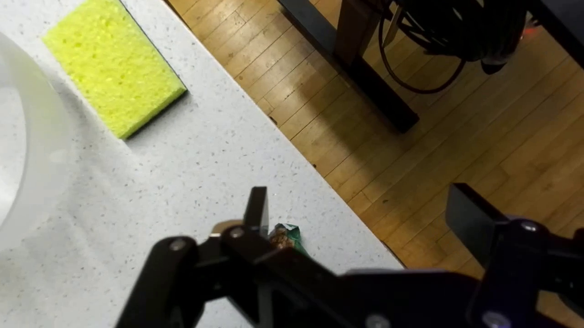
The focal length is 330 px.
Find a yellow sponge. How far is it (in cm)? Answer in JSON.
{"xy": [128, 83], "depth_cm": 28.5}
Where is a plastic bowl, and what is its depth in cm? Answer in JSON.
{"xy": [35, 131], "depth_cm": 21.2}
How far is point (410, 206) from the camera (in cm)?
111.1
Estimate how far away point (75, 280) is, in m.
0.301
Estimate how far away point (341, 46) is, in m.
0.986
